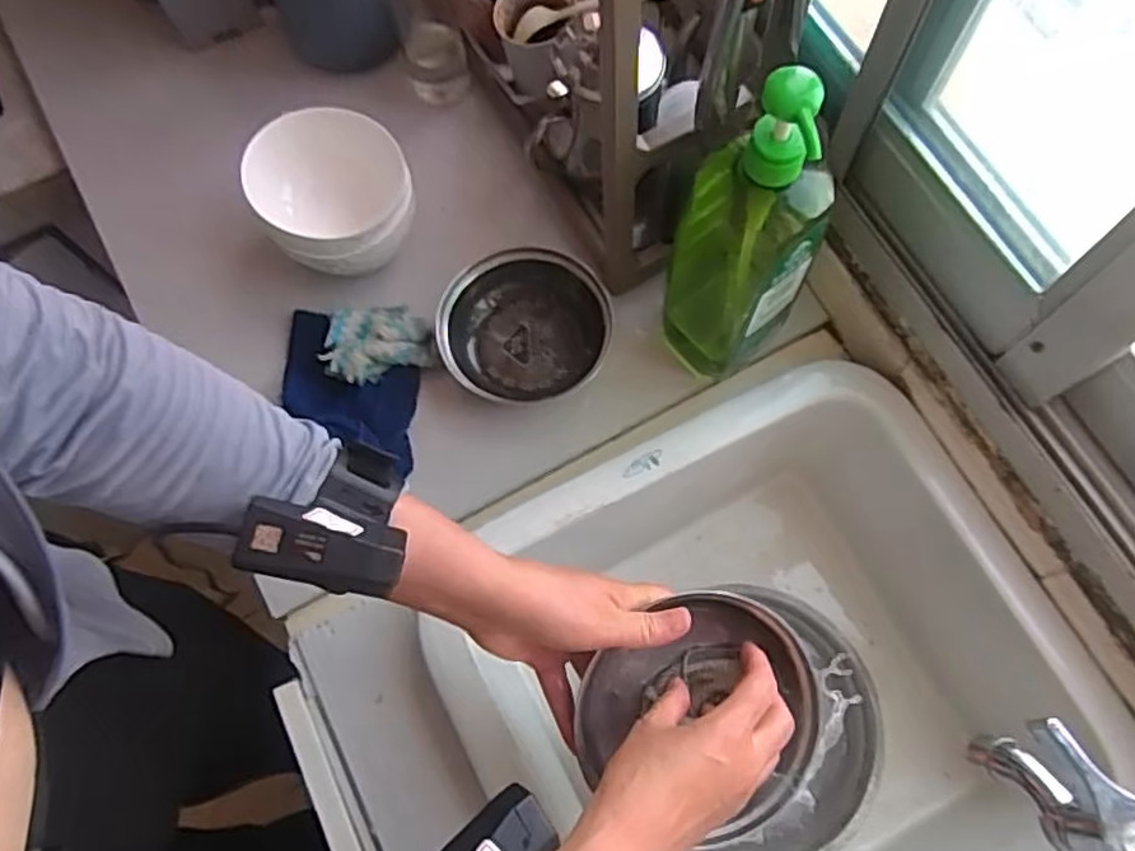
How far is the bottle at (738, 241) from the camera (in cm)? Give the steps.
Edges: (814, 71), (692, 371)
Actual span ≈ 23.5 cm
Apparent span = √((814 - 692)² + (371 - 71)²) = 324 px
Focal length ≈ 760 px
Depth = focal length × actual span / apparent span = 760 × 23.5 / 324 = 55.1 cm
